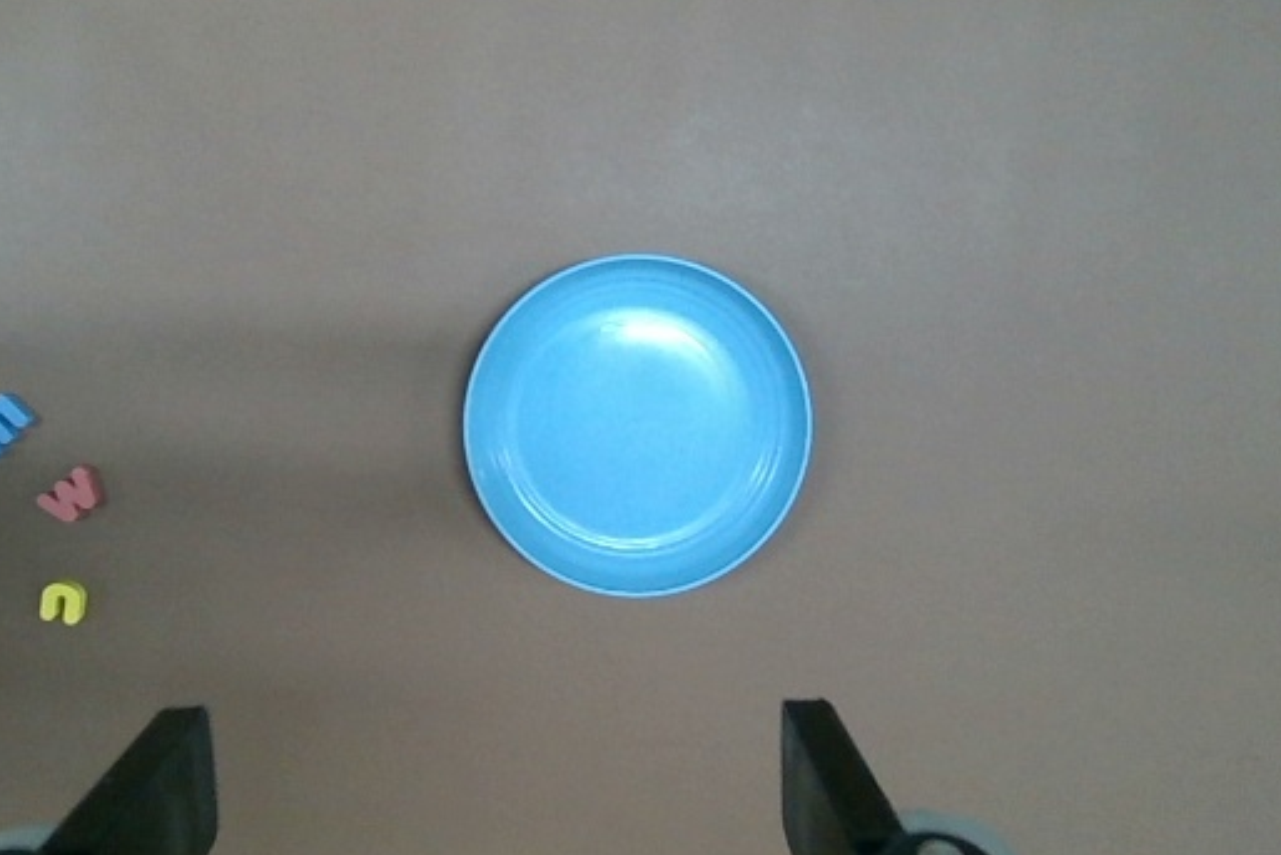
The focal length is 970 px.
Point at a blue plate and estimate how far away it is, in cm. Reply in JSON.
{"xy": [639, 412], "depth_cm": 56.8}
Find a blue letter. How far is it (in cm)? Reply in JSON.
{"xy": [1, 422], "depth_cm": 56.9}
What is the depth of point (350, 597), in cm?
58.7
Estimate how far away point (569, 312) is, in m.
0.559
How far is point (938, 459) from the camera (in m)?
0.574
